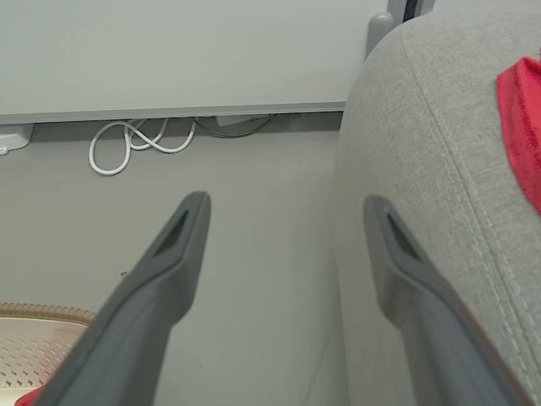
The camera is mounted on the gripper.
viewer distance to the seat @ x=421, y=140 (inches)	9.1
viewer distance to the white adaptor @ x=1, y=138 (inches)	29.5
viewer distance to the spot at x=25, y=126 (inches)	30.5
viewer distance to the spot at x=159, y=102 (inches)	27.4
viewer distance to the spot at x=67, y=265 (inches)	22.8
viewer distance to the spot at x=109, y=72 (inches)	25.7
the spot at x=433, y=60 range from camera (inches)	10.6
